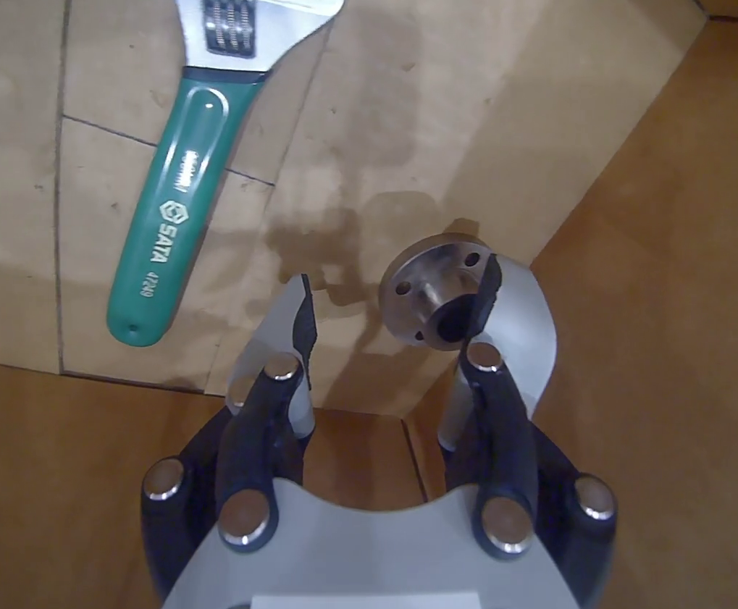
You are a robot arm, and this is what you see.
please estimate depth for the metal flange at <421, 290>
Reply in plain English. That's 13.9 cm.
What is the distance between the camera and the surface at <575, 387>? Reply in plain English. I'd estimate 12.2 cm.
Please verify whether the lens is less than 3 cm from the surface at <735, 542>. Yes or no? No.
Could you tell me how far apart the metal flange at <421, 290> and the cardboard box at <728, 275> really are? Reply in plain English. Best guess: 9.6 cm.
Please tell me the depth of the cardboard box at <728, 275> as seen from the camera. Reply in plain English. 8.6 cm from the camera.
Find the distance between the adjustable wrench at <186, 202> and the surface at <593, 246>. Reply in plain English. Close to 14.4 cm.
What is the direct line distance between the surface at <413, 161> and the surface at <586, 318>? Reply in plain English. It comes to 8.5 cm.
